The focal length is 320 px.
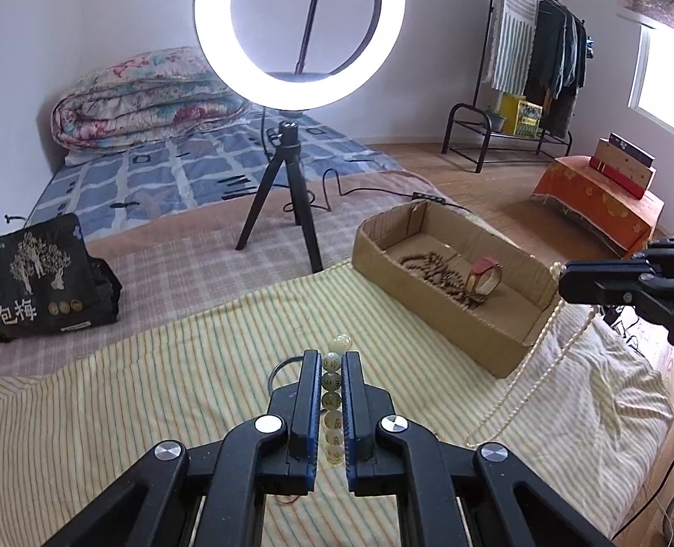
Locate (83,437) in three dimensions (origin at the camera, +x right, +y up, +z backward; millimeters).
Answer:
(-245, -160, -213)

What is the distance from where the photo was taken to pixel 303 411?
0.084 m

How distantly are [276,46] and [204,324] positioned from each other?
5.108ft

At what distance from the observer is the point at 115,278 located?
1.158 ft

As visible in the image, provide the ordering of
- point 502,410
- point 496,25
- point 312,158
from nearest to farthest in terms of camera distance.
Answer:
point 502,410
point 312,158
point 496,25

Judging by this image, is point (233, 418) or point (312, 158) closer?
point (233, 418)

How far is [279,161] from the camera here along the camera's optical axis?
15.26 inches

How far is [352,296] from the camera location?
0.404 m

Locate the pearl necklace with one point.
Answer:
[527, 367]

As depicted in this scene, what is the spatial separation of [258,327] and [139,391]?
5.93 inches

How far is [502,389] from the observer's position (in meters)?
0.309

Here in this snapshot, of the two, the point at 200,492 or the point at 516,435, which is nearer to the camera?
the point at 200,492

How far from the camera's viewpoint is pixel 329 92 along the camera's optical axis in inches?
13.41

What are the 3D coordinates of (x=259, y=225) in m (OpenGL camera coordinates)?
(-0.127, 0.079, -0.518)

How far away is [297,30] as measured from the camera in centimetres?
130.5

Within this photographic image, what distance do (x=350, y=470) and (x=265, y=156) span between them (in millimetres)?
853

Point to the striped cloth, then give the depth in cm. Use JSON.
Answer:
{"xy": [90, 419], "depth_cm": 22.9}

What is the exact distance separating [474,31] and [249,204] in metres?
2.268

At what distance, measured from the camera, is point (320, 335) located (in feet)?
1.159
